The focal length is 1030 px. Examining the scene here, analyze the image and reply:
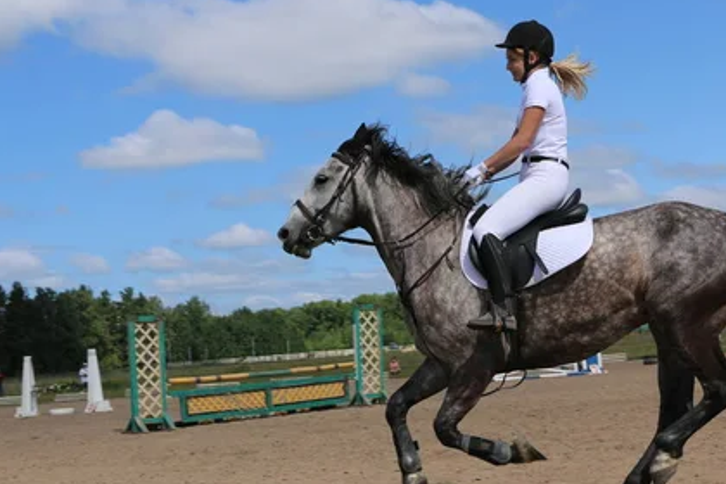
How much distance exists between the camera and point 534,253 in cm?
682

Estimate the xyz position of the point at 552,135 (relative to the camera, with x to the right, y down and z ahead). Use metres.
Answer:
(1.28, -0.72, 6.98)

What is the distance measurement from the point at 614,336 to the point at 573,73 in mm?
1888

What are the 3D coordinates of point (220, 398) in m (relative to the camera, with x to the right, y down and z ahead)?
(-2.82, 3.09, 20.30)

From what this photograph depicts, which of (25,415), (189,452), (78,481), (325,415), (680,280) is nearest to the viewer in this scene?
(680,280)

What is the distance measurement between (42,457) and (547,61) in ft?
34.4

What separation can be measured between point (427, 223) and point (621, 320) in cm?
152

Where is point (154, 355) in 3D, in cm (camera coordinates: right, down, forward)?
(-385, 209, 1898)

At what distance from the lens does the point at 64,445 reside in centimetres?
1665

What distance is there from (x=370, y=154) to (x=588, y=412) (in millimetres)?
9739

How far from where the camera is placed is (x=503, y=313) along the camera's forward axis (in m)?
6.71

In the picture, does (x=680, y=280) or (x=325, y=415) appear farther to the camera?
(x=325, y=415)

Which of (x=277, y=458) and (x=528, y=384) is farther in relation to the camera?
(x=528, y=384)

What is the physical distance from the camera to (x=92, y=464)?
526 inches

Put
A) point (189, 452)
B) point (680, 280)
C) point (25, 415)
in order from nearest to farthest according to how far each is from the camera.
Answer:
1. point (680, 280)
2. point (189, 452)
3. point (25, 415)

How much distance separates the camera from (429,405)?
20892mm

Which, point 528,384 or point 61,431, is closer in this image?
point 61,431

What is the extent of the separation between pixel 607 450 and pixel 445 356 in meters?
4.50

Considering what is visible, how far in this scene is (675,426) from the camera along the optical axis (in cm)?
679

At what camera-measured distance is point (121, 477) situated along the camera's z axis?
11404 mm

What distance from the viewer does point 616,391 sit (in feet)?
69.1

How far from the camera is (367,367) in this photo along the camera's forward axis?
75.5 ft

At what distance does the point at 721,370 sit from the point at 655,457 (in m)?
0.75
